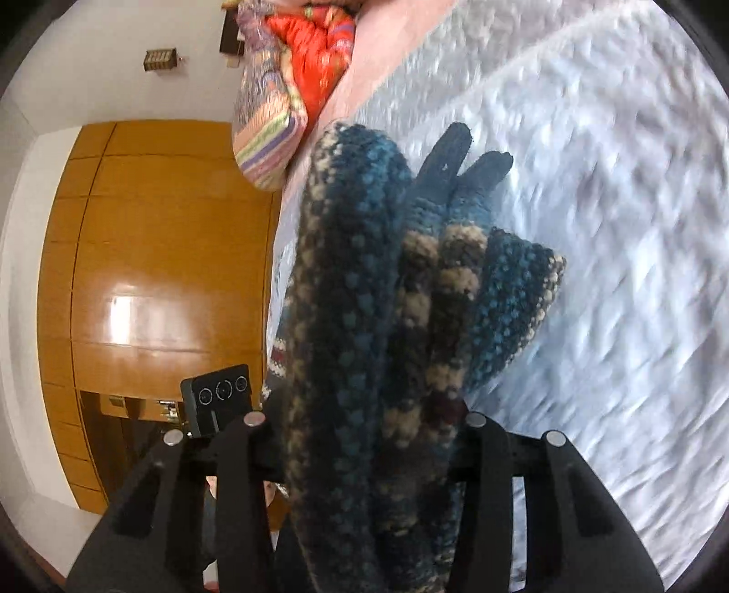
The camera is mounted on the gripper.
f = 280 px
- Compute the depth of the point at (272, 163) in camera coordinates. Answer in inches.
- approx. 28.6 inches
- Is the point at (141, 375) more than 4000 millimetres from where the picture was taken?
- no
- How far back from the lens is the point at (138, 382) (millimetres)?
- approx. 1475 millimetres
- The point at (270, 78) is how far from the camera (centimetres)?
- approx. 49.9 centimetres
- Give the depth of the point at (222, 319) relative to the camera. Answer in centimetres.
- approx. 183.9 centimetres
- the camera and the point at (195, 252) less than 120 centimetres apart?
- no
